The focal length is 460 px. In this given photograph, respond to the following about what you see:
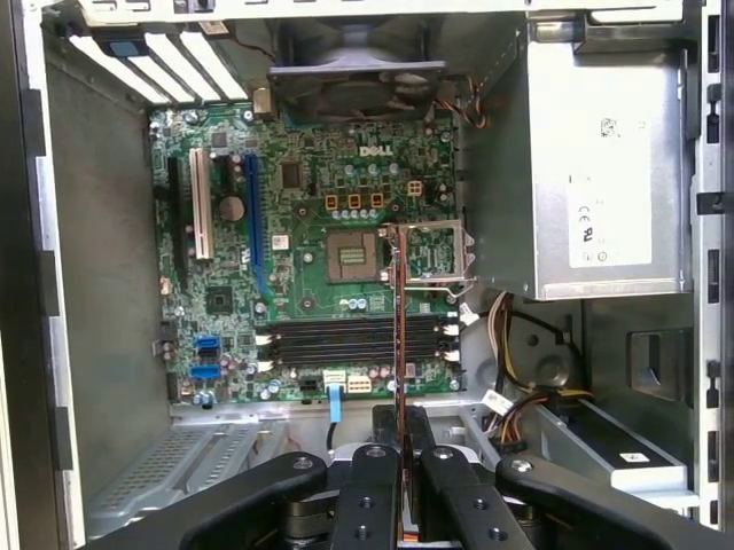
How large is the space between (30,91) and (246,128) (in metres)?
0.168

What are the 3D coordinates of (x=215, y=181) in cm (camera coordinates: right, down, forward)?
(-12.3, -8.0, 36.5)

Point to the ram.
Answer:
[398,322]

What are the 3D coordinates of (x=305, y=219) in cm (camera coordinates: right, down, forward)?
(-5.1, -5.0, 37.0)

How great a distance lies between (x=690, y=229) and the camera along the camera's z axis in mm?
228

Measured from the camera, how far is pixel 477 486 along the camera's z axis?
95 millimetres

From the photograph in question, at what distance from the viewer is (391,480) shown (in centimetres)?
9.9

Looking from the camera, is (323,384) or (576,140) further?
(323,384)

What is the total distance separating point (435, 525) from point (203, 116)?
357 millimetres

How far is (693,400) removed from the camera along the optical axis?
23.2 cm

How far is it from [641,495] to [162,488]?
0.275 metres

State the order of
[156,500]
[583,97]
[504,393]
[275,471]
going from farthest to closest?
[504,393]
[156,500]
[583,97]
[275,471]

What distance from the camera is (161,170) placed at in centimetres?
36.4

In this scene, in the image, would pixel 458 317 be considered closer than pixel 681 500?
No

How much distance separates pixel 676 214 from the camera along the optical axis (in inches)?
9.07

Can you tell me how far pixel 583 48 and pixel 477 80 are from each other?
8.6 centimetres

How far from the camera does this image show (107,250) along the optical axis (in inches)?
11.93

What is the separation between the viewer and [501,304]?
0.367 meters
